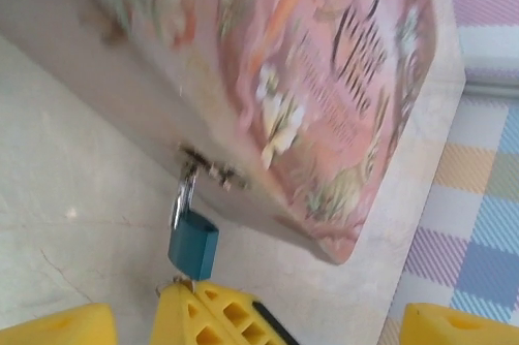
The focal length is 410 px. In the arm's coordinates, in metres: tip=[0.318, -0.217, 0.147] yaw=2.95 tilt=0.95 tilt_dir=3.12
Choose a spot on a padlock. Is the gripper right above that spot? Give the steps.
Padlock: pixel (192, 240)
Where the gripper would land: (5, 203)
Gap right in the image ≈ 0.046 m
Gap up in the image ≈ -0.018 m
Image right, in the arm's axes = (cos(yaw), sin(yaw)) = (cos(2.95), sin(2.95)) = (-0.982, 0.190)
Image up, in the arm's axes = (-sin(yaw), cos(yaw)) = (-0.190, -0.982)
Move = gap right * image right + gap up * image up = 0.046 * (-0.982, 0.190) + (-0.018) * (-0.190, -0.982) = (-0.042, 0.026) m
Goal = tip + move = (0.318, -0.217) + (-0.042, 0.026) = (0.276, -0.191) m
Length of the move = sqrt((-0.042)^2 + 0.026^2) = 0.049 m
Lined up (within 0.02 m)? 0.049 >= 0.02, so no
